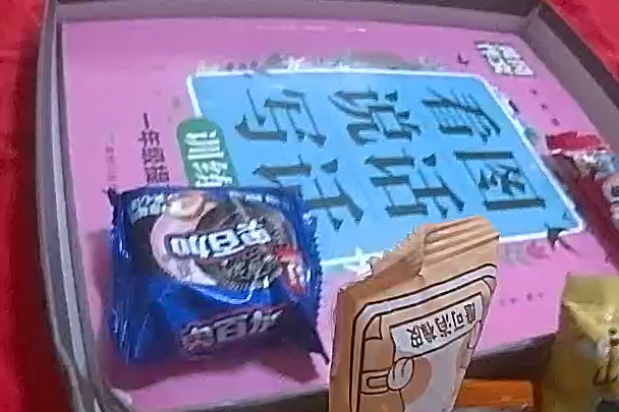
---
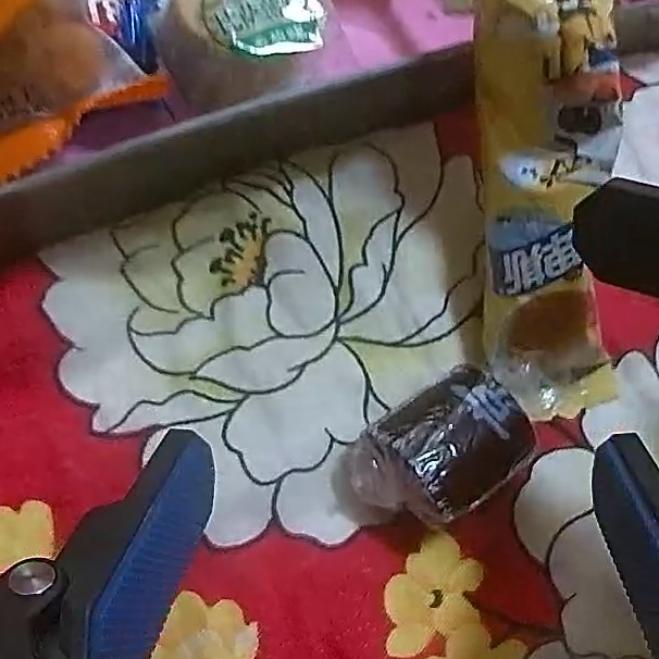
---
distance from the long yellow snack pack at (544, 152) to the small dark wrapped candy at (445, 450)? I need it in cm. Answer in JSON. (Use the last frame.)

{"value_cm": 6.5}

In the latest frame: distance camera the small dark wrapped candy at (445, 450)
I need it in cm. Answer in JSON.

{"value_cm": 12.5}

